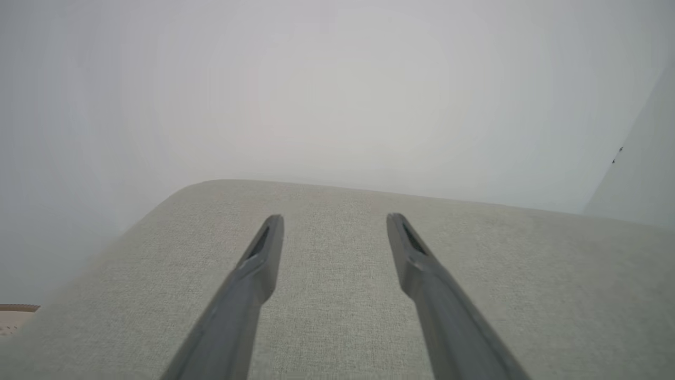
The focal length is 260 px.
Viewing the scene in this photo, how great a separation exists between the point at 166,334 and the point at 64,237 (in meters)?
0.66

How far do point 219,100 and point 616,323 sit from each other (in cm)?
69.9

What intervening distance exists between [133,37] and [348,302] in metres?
0.62

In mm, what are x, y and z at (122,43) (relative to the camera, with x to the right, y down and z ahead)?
(-424, -276, 486)

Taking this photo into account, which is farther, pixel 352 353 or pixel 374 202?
pixel 374 202

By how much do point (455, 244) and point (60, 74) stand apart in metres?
0.79

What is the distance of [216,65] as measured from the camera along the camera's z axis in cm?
52.7

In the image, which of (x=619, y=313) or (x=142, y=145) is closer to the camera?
(x=619, y=313)

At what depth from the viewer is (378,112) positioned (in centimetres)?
59.6

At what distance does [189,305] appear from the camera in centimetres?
24.6

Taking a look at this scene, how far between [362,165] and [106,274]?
20.32 inches

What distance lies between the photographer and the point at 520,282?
10.56 inches

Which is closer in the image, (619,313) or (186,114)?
(619,313)

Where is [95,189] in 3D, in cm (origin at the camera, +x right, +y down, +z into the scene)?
(-61.0, 1.8, 62.5)

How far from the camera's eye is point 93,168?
601 millimetres

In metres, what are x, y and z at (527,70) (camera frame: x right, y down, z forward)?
(0.427, -0.252, 0.567)

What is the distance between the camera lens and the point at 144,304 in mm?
246

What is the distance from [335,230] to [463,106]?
459 mm

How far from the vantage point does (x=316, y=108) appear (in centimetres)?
58.5

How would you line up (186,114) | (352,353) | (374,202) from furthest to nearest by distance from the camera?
(186,114) → (374,202) → (352,353)

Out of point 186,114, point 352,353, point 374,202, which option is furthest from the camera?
point 186,114

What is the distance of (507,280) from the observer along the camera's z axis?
27.2 centimetres

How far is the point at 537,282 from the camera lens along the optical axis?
0.27 m
